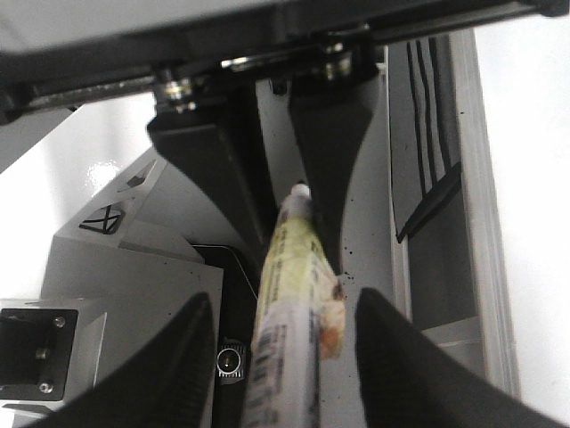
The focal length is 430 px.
Can you tell if the spot at pixel (161,348) is more than 6 inches away from the camera? (yes/no)

no

The spot at pixel (370,282) or the spot at pixel (181,382): which one is farther away from the camera?

My answer is the spot at pixel (370,282).

Looking at this photo, what's the depth of the spot at pixel (387,352)?

3 inches, roughly.

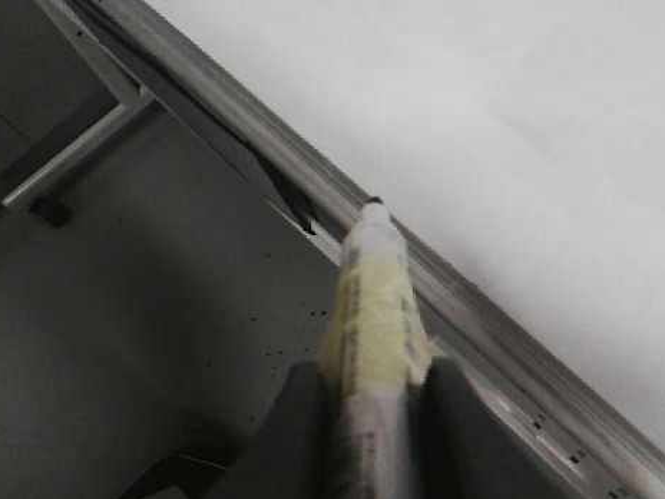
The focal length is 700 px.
Can you tell if the spot at pixel (605,79) is more than 20 inches away from the camera? (yes/no)

no

The spot at pixel (308,284) or the spot at pixel (602,288): which one is farther away from the camera?

My answer is the spot at pixel (308,284).

Looking at this photo, what's the depth of the spot at pixel (427,39)?

10 inches, roughly.

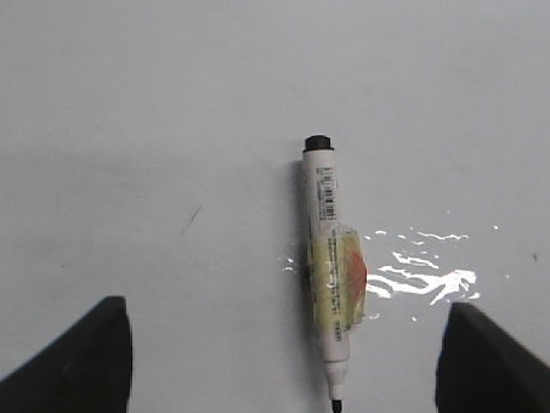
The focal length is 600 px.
Can you tell if the spot at pixel (131,186) is more than 30 inches away from the camera? (yes/no)

no

Looking at this photo, what's the depth of the spot at pixel (40,270)?

12 inches, roughly.

